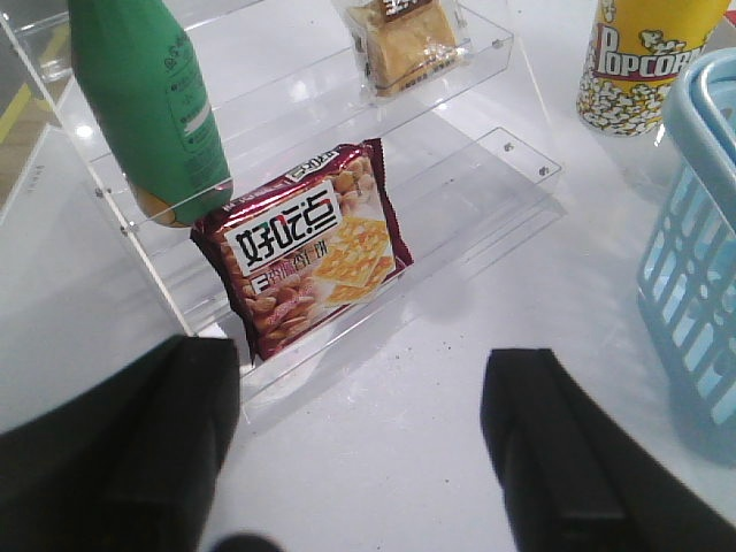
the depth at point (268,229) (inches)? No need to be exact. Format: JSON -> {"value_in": 14}
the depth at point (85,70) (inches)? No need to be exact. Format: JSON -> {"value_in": 12}
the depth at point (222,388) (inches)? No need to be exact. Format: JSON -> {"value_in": 4}
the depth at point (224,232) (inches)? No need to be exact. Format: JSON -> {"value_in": 14}
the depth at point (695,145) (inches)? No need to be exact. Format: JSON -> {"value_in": 12}
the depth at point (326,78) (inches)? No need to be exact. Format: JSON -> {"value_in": 26}
